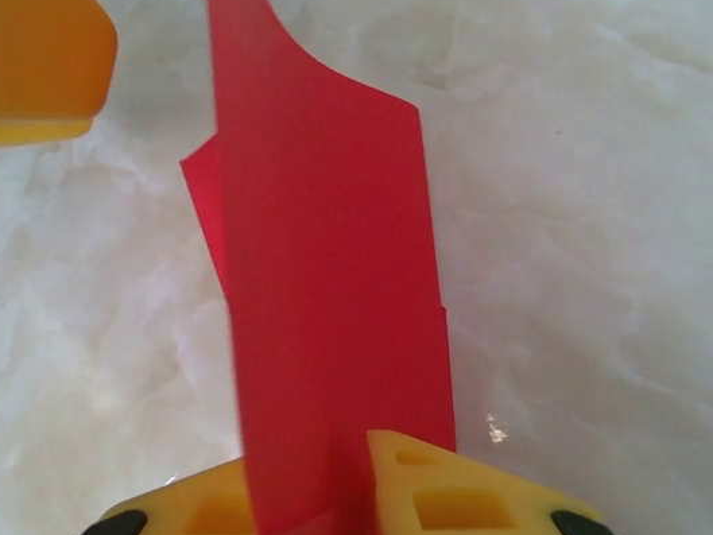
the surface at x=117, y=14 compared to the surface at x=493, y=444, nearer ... the surface at x=493, y=444
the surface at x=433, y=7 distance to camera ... 15.6 cm
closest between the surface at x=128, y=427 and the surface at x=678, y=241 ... the surface at x=678, y=241
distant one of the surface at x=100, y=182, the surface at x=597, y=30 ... the surface at x=100, y=182
